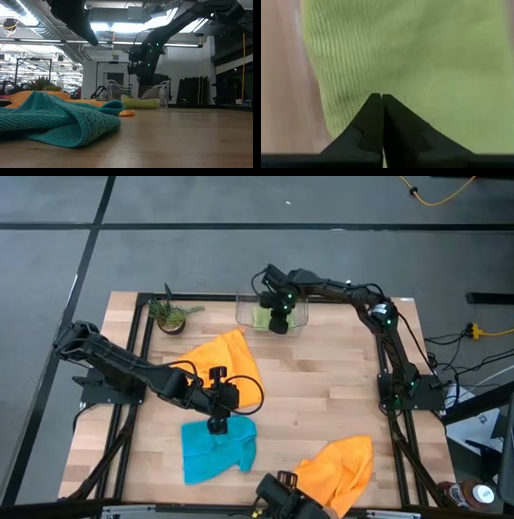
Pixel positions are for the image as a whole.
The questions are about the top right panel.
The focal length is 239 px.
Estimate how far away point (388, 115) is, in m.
0.09
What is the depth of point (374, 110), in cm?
9.2
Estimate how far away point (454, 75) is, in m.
0.14
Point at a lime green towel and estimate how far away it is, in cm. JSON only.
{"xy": [420, 33], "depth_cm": 13.8}
